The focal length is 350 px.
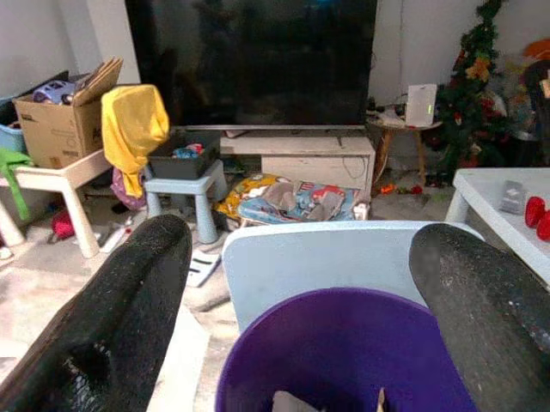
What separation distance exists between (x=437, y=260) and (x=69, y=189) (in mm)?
1479

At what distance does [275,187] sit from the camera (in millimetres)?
1389

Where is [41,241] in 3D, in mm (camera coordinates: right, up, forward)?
(-1063, -157, 1568)

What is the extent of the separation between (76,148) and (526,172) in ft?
5.079

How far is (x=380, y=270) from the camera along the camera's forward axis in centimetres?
49.4

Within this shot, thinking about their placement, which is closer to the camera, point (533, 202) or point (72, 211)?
point (533, 202)

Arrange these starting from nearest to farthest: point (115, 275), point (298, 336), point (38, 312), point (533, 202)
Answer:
1. point (115, 275)
2. point (298, 336)
3. point (533, 202)
4. point (38, 312)

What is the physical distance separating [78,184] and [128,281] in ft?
4.860

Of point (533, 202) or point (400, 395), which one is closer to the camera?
point (400, 395)

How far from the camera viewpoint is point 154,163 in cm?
142.3

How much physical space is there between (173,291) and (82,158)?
59.03 inches

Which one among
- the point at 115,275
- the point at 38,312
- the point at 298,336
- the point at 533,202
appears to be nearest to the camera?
the point at 115,275

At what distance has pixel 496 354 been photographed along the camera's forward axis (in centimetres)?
6.6

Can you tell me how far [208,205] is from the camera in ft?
4.801

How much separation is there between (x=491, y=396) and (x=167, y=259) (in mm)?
71

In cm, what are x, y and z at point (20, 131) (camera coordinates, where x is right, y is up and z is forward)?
(-100.3, 29.3, 135.6)

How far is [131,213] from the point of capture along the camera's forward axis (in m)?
1.753

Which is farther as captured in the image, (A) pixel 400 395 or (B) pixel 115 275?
(A) pixel 400 395

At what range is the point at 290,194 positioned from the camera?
1467 millimetres

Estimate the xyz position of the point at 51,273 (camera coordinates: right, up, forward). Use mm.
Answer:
(-896, -263, 1377)

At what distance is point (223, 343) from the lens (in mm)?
1070

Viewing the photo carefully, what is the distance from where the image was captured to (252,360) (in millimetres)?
393

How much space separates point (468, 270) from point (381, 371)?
45.4 cm
